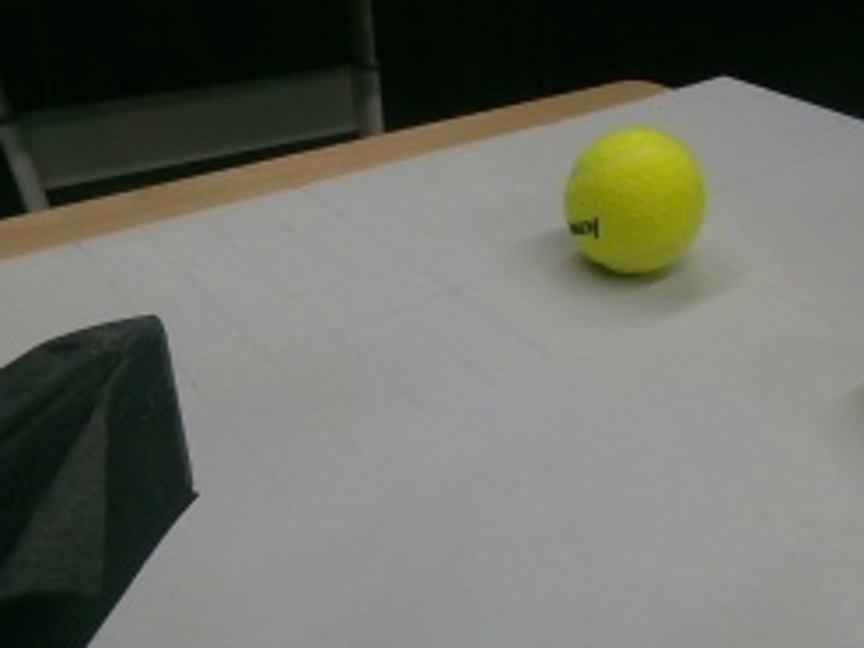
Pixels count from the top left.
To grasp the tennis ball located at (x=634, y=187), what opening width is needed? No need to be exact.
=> about 0.06 m
